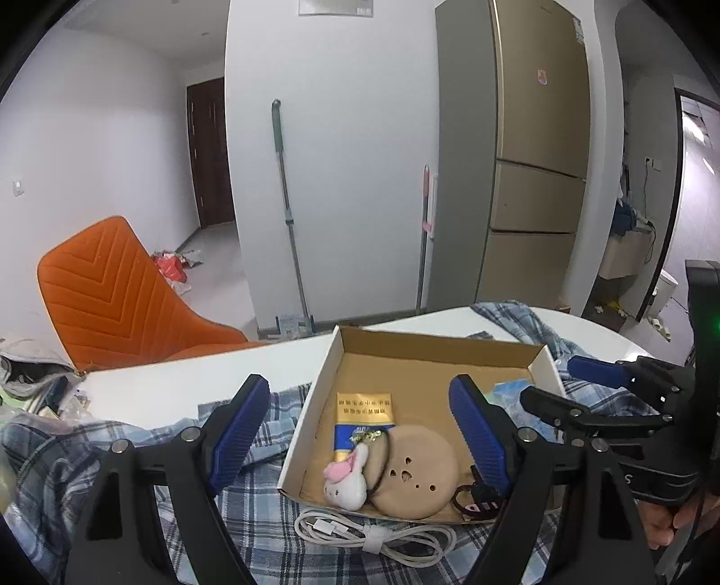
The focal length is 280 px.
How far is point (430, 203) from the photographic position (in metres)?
1.27

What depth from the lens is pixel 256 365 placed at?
0.32 meters

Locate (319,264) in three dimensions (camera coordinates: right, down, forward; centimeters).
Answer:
(-19.8, -19.0, 133.4)

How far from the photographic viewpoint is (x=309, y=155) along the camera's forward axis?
1052 mm

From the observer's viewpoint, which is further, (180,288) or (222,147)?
(222,147)

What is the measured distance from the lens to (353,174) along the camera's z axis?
1136mm

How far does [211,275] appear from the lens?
224.3 centimetres

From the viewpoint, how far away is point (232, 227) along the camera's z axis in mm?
3439

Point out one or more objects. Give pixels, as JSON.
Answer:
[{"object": "coiled white cable", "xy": [373, 535]}]

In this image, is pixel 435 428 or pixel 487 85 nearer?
pixel 435 428

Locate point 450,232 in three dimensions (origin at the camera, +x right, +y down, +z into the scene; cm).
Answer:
(40.6, -32.2, 117.6)

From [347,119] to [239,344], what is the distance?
0.99m

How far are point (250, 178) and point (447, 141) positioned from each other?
34.68 inches

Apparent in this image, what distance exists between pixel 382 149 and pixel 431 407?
1155 mm

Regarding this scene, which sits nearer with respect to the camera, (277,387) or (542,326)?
(277,387)

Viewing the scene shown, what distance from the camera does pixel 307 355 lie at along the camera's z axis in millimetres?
341

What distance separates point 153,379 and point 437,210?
4.326 ft

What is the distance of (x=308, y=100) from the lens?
3.014ft
